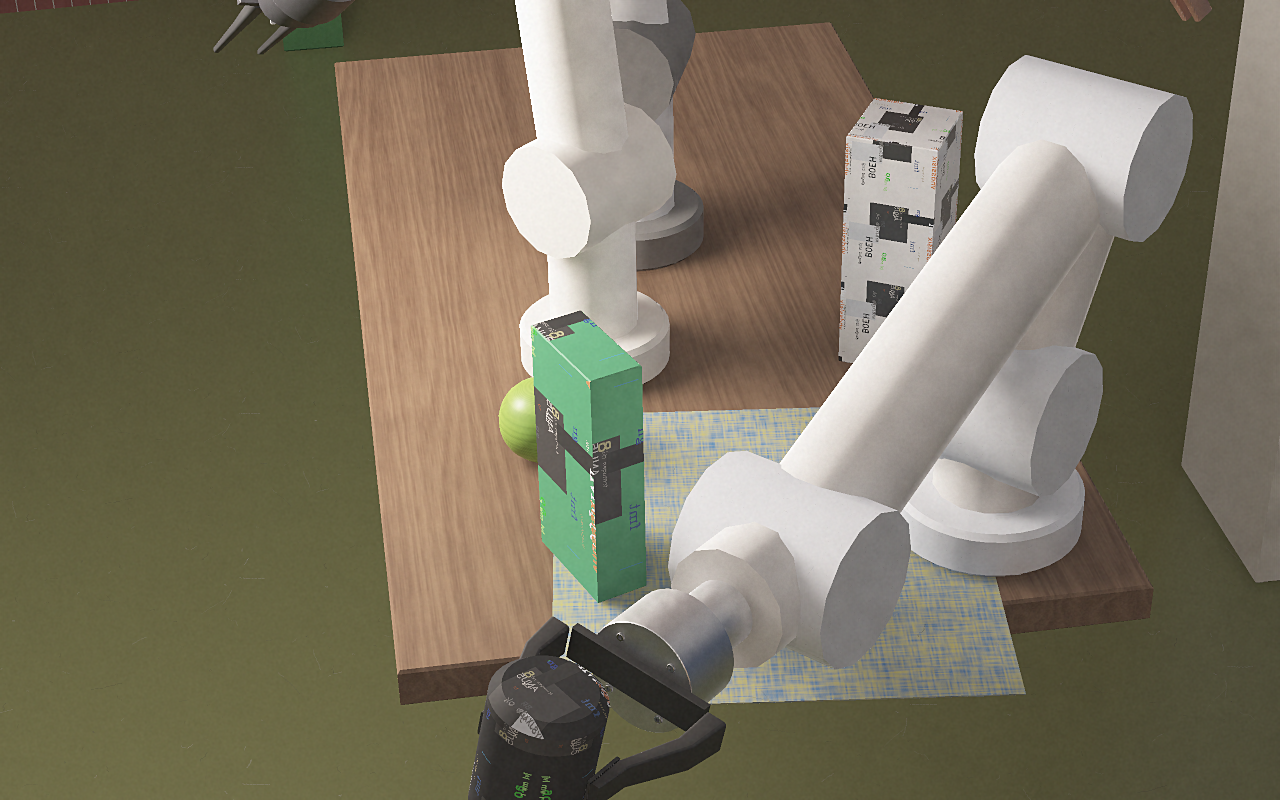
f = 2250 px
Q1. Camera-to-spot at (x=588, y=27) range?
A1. About 1.58 meters

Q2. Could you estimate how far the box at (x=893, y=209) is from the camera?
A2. About 1.65 meters

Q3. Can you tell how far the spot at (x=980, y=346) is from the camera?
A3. About 1.38 meters

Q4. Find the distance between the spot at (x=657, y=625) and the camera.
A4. About 1.21 meters

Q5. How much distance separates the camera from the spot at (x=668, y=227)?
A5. About 1.85 meters

